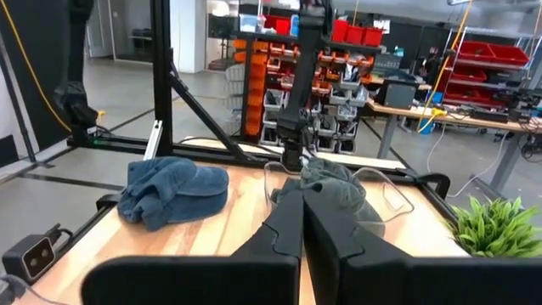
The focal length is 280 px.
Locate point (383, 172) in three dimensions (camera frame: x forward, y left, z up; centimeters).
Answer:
(79.4, -33.0, -6.0)

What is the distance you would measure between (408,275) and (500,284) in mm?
11

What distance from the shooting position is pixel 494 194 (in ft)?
8.205

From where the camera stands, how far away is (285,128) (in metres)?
0.733

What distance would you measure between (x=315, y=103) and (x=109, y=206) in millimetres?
1951

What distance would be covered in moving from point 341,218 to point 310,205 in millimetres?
13

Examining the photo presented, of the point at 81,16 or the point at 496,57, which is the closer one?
the point at 81,16

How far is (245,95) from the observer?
8.739 ft

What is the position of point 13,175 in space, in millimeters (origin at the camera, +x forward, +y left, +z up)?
(1939, 1843, -164)

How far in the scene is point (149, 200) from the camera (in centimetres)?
47.7

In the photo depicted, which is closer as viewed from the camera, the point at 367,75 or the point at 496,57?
the point at 367,75

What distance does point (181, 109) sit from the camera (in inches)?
155.03

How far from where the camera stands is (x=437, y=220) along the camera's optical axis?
0.615m

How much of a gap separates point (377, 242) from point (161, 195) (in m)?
0.480

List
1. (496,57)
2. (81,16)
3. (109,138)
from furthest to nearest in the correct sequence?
(496,57)
(109,138)
(81,16)

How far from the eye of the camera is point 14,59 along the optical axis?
1.865 meters

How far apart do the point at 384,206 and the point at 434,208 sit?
134 millimetres

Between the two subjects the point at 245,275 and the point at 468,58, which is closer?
the point at 245,275

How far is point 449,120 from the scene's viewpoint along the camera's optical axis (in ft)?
6.879

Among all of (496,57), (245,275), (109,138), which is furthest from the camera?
(496,57)

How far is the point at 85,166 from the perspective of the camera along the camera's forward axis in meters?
2.185

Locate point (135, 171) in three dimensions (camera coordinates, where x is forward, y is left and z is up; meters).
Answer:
(0.567, 0.282, -0.039)

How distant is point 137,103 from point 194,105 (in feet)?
11.067
